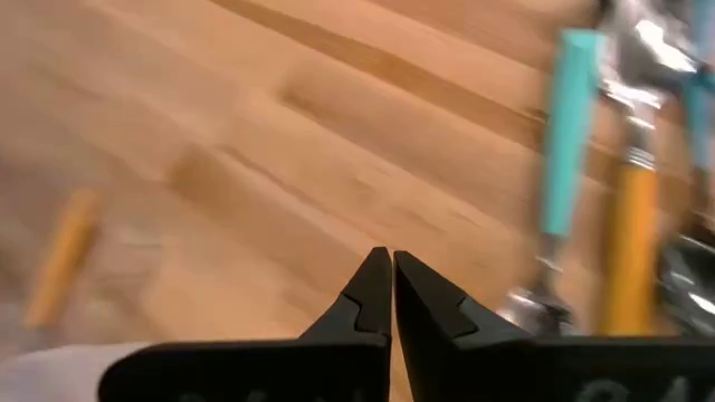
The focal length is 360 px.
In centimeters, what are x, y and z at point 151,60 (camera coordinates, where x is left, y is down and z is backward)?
(16.2, -10.6, -27.3)

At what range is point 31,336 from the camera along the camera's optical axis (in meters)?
0.26

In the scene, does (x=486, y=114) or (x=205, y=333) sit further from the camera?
(x=205, y=333)

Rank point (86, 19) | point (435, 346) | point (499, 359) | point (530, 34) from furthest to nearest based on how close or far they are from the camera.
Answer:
1. point (86, 19)
2. point (530, 34)
3. point (435, 346)
4. point (499, 359)

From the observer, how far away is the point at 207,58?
26.0cm

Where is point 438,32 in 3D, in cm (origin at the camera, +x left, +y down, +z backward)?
(-4.5, -10.2, -22.0)

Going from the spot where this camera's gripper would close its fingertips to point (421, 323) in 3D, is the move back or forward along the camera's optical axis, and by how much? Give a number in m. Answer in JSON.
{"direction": "back", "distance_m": 0.036}

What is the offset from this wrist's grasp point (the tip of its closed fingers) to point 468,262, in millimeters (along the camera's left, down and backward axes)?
(-46, 15, -86)

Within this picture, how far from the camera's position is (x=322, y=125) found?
0.751ft

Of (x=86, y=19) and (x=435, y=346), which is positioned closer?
(x=435, y=346)

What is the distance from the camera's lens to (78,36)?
0.30 m

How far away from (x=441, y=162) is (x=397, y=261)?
12.5cm

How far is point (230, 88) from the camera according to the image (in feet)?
0.82

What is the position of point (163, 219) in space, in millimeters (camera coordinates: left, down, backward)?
(138, 13, -247)

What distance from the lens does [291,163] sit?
0.754 ft

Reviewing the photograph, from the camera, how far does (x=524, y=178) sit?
0.20 m

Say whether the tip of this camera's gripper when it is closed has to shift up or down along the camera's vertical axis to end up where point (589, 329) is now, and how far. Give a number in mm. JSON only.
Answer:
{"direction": "down", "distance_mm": 45}

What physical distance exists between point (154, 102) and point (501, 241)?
0.845ft

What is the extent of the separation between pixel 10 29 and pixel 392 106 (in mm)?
355

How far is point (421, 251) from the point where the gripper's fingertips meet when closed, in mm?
97

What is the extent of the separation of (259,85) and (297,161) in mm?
63

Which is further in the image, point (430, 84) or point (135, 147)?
point (135, 147)

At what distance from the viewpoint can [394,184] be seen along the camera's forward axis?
21.2cm

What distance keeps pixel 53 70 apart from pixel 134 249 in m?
0.18

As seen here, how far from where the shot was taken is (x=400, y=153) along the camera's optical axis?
21.4 cm

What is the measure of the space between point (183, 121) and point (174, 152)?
23 mm

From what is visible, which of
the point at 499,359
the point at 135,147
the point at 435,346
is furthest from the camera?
the point at 135,147
